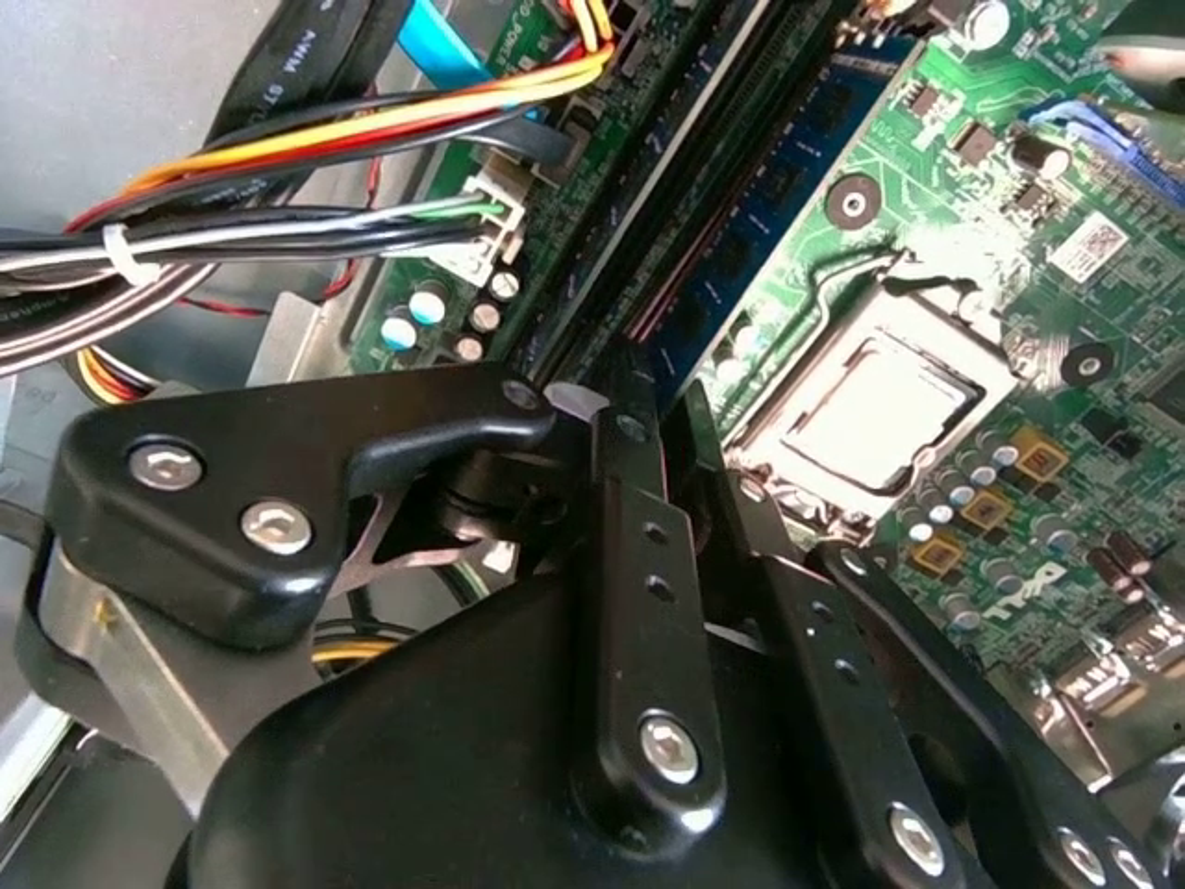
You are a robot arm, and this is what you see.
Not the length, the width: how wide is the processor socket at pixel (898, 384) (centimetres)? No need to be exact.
6 cm
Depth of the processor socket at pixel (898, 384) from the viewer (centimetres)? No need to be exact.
17 cm
